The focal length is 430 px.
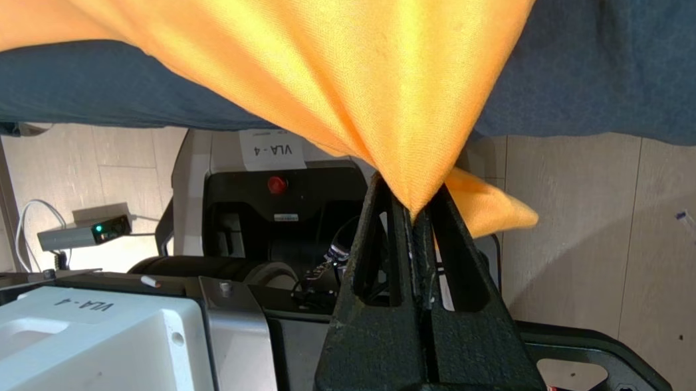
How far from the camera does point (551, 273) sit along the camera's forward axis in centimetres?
77.5

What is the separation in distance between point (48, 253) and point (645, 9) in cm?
158.7

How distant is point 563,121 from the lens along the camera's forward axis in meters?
0.227

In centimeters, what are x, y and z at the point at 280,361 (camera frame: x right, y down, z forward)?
(-4.7, 11.6, 30.4)

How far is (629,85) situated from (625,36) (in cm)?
2.6

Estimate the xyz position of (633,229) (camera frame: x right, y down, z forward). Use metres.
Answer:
(0.481, 0.057, 0.697)

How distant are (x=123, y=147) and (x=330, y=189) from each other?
742mm

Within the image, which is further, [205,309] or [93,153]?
[93,153]

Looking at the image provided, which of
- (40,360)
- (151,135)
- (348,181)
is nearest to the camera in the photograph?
(40,360)

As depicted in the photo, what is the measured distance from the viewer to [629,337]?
75.0 centimetres

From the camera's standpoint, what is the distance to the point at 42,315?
1.162 ft

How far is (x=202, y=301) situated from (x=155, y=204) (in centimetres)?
86.0

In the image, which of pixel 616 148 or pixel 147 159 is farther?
pixel 147 159

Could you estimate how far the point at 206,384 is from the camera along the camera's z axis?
1.138 feet

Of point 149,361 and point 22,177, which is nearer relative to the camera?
point 149,361

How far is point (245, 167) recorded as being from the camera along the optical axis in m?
0.661

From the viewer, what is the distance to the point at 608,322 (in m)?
0.757

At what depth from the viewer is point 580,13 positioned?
172 millimetres

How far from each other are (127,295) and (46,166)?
1.117m

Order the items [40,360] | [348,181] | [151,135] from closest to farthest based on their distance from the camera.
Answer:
[40,360]
[348,181]
[151,135]

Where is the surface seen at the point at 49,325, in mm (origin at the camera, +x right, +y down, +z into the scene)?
(-229, 100, 341)

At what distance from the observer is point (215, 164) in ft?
2.248

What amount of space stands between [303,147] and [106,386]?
1.260 ft
